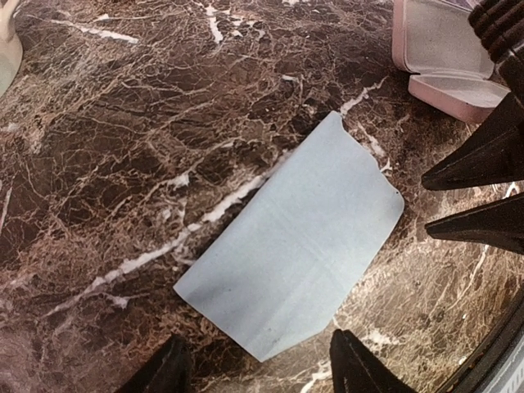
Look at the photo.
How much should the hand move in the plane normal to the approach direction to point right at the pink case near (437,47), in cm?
right 15.3 cm, up 13.1 cm
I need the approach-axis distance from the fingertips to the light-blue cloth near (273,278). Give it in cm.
5.0 cm
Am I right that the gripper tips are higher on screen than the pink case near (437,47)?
no
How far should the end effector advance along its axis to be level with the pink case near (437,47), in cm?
15.7 cm
